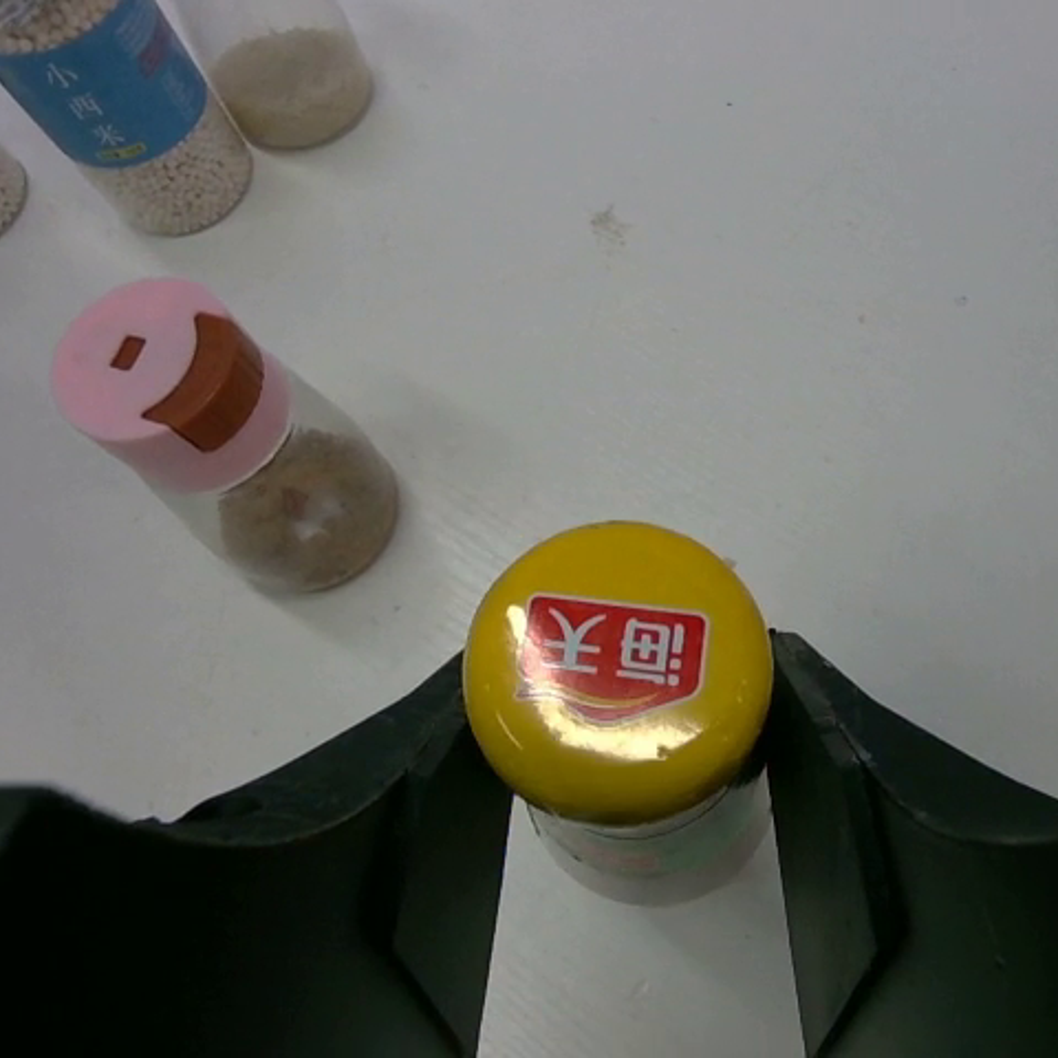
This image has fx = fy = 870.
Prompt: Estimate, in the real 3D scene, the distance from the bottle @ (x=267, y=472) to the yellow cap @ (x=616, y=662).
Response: 170 millimeters

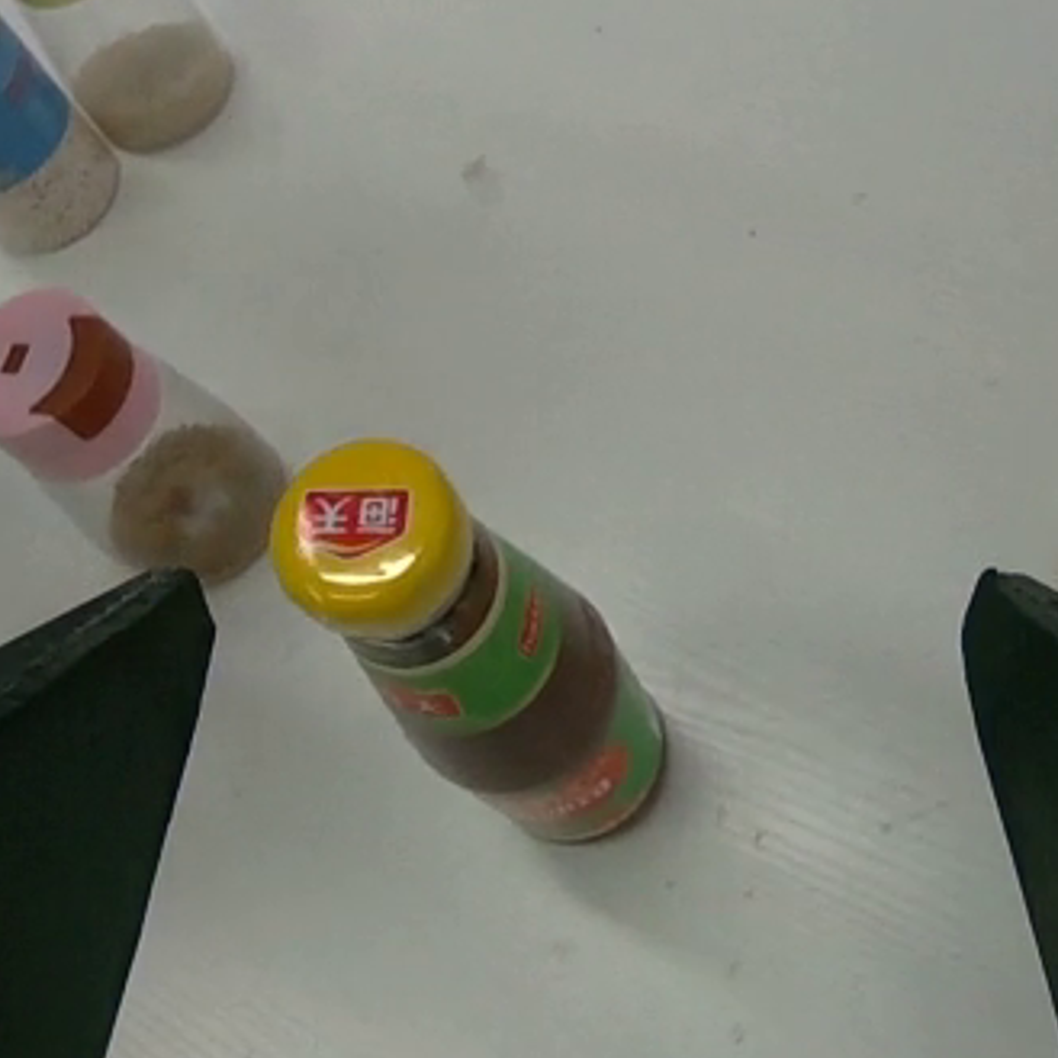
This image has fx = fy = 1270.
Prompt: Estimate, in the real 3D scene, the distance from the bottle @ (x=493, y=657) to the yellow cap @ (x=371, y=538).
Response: 44 millimeters

